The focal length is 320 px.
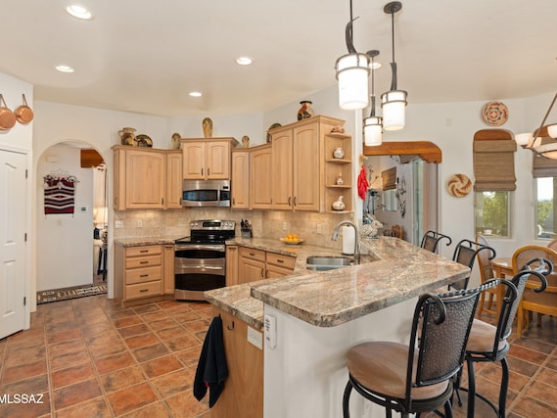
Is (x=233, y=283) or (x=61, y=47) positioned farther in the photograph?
(x=233, y=283)

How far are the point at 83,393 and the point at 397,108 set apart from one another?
3126 mm

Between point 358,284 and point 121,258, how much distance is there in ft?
13.1

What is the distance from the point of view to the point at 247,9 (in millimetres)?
2345

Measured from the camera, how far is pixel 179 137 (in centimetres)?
514

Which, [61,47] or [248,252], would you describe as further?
[248,252]

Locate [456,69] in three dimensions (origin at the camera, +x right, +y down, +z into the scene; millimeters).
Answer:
(1892, -1489, 3486)

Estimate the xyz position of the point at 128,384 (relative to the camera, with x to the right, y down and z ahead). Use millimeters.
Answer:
(-1206, 1409, 2574)

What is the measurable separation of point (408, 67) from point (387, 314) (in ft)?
9.04

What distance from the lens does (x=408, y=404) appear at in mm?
1184

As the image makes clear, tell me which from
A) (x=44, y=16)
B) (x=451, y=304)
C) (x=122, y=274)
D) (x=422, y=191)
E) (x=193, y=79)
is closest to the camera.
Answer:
(x=451, y=304)

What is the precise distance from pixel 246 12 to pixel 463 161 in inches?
148

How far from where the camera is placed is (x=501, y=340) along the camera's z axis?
1.68 m

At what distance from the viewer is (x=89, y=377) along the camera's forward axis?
267 centimetres

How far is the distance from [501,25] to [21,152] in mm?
4901

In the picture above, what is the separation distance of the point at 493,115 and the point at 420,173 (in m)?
1.42

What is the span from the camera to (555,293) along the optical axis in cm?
322

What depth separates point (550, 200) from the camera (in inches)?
174

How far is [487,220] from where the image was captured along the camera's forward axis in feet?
15.6

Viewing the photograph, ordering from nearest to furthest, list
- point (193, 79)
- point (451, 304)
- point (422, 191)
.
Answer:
point (451, 304), point (193, 79), point (422, 191)

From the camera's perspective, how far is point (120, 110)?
16.1ft

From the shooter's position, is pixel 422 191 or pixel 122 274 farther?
pixel 422 191

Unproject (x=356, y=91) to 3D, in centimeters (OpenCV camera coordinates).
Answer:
(40, -60, 166)
